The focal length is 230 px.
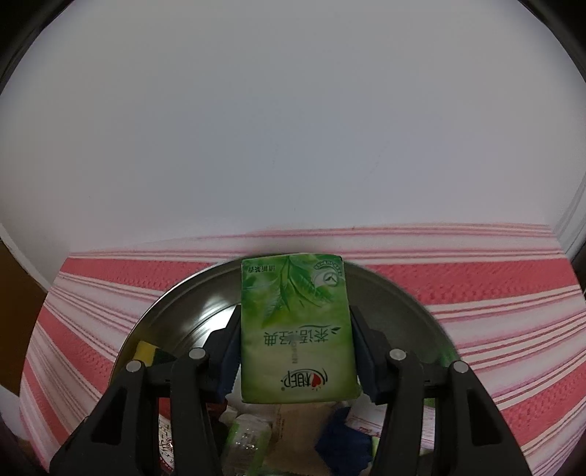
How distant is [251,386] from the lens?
0.092 metres

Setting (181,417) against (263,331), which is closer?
(181,417)

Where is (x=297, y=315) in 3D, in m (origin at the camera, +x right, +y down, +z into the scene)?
(0.003, 0.032, 0.106)

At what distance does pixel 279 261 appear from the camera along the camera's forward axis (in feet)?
0.394

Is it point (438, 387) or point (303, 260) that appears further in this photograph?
point (303, 260)

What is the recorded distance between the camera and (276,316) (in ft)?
0.349

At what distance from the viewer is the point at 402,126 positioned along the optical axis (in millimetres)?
239

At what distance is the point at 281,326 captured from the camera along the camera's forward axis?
4.08 inches

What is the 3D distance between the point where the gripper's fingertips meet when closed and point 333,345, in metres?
0.037

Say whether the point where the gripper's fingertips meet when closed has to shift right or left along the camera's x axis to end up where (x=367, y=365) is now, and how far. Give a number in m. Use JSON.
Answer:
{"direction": "right", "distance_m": 0.030}

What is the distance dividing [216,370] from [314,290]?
0.197 ft

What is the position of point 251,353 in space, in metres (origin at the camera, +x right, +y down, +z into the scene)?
(-0.019, 0.049, 0.098)

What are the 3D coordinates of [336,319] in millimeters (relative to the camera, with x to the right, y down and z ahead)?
(22, 33, 104)

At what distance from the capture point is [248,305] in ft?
0.360

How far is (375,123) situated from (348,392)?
0.957ft

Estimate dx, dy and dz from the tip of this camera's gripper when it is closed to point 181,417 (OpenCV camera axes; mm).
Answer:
(-33, 13, -82)

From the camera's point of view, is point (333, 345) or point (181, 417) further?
point (333, 345)

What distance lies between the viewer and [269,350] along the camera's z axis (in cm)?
9.9

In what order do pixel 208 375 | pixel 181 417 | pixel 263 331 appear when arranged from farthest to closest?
1. pixel 263 331
2. pixel 208 375
3. pixel 181 417

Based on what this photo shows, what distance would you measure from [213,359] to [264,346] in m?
0.028

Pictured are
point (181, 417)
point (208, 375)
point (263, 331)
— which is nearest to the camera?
point (181, 417)

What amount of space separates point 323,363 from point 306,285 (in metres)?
0.040

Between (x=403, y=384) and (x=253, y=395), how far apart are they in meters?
0.067

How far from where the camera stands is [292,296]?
0.363 feet

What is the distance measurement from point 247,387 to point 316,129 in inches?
11.69

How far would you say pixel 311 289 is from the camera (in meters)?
0.112
